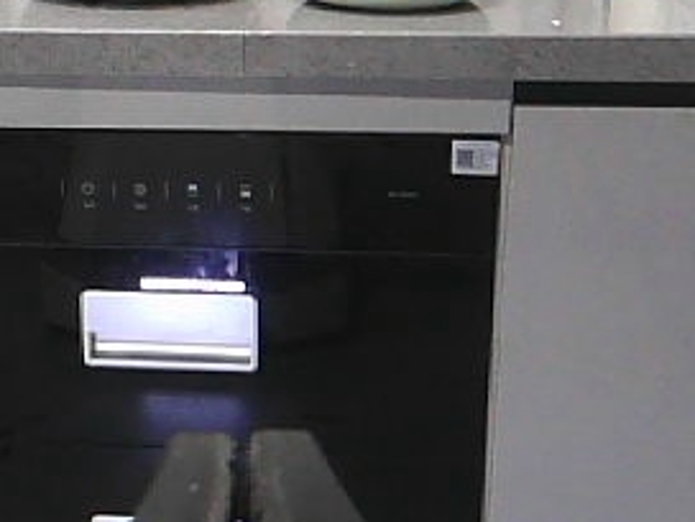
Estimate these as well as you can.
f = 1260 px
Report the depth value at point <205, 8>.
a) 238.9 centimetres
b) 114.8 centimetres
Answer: b) 114.8 centimetres
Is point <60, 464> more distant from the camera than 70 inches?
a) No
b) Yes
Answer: a) No
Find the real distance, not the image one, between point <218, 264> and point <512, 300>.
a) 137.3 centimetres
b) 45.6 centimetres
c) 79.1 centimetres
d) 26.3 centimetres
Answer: d) 26.3 centimetres
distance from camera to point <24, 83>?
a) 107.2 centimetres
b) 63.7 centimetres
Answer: a) 107.2 centimetres
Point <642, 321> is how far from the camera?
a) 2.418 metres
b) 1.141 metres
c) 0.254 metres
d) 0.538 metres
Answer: b) 1.141 metres
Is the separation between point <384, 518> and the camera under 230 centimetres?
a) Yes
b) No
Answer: a) Yes
